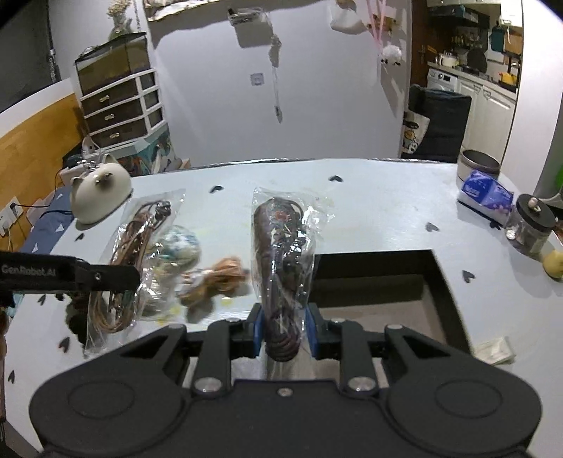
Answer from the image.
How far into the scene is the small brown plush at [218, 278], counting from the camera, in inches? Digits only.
13.4

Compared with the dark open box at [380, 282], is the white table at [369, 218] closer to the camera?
no

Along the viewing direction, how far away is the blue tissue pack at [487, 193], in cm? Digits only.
39.8

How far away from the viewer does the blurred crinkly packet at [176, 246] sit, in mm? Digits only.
369

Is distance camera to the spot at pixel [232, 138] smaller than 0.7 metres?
no

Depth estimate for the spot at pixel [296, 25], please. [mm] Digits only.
789

